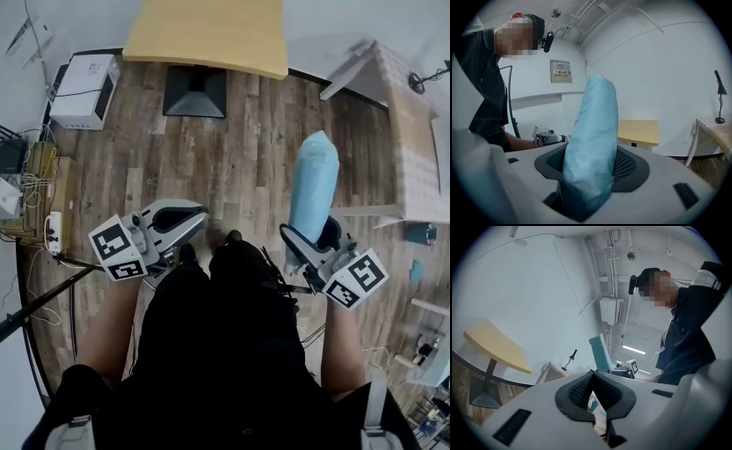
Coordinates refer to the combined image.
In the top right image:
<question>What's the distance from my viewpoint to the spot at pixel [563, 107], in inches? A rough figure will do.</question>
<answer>50</answer>
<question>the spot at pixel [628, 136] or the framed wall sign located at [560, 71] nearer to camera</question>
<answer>spot at pixel [628, 136]</answer>
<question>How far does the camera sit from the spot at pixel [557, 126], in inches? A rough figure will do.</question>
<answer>48</answer>
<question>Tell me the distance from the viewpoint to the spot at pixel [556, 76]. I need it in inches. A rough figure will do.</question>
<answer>45</answer>
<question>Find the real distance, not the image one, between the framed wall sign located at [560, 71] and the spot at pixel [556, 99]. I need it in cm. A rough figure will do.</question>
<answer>61</answer>
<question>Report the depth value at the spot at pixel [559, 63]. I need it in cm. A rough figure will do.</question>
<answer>117</answer>
